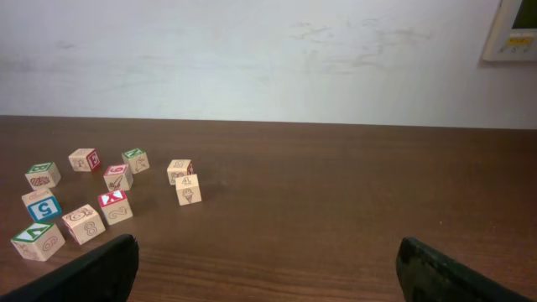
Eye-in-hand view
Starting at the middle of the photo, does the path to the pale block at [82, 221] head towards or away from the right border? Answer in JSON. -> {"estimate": "away from"}
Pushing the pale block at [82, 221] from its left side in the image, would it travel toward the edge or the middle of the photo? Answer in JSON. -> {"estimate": "the middle"}
